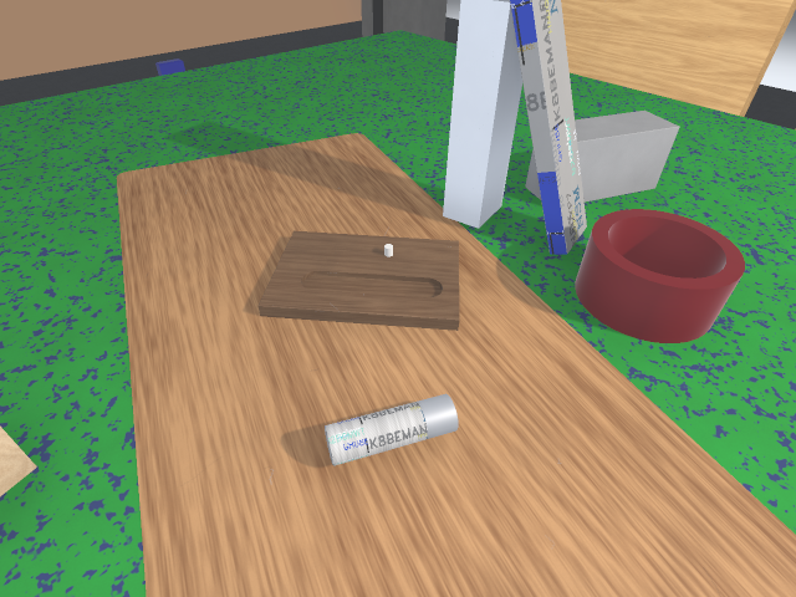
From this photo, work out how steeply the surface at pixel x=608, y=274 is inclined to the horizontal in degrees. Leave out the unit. 90
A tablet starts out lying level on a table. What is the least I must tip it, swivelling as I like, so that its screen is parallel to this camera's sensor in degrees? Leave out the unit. 50
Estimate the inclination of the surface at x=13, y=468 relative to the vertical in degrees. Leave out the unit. 0
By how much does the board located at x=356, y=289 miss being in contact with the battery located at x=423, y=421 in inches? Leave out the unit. 2.7
